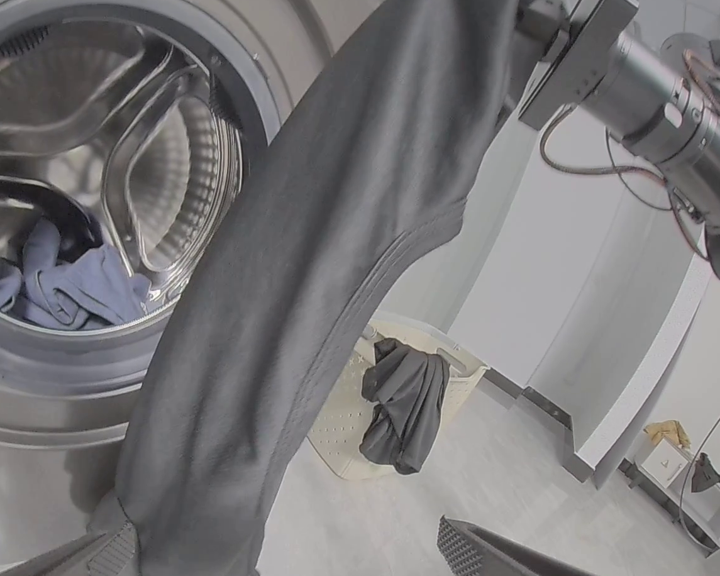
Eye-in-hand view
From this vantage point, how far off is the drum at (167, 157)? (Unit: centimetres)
about 45.6cm
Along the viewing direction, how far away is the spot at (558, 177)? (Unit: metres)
about 2.281m
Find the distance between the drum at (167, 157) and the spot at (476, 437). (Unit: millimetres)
about 1417mm
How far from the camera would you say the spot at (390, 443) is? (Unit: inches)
about 23.4in
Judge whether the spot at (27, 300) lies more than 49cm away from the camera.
no
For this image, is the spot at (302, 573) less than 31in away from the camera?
yes
